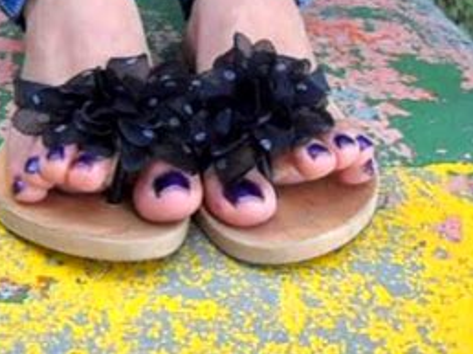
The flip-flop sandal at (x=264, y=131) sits 86 centimeters from the camera.
